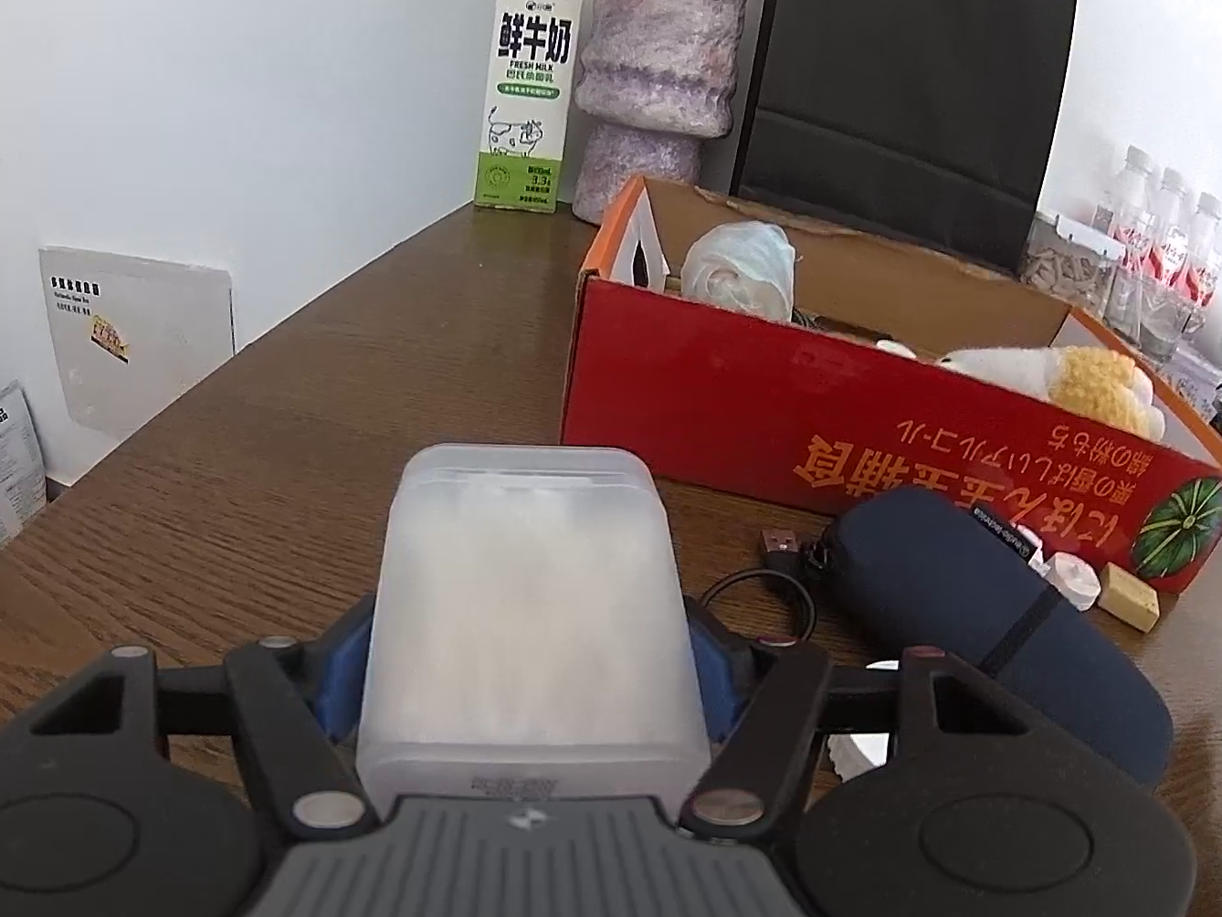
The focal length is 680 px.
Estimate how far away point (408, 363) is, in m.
0.299
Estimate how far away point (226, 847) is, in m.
0.049
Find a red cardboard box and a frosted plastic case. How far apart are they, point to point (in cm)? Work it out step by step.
Red cardboard box: pixel (726, 402), depth ~ 21.8 cm
Frosted plastic case: pixel (528, 653), depth ~ 10.9 cm
Difference across the image ~ 8.0 cm
Depth difference = 21.8 - 10.9 = 10.9 cm
Straight-line distance = sqrt(difference across the image**2 + depth difference**2) = sqrt(8.0**2 + 10.9**2) = 13.5 cm
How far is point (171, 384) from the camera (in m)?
0.888
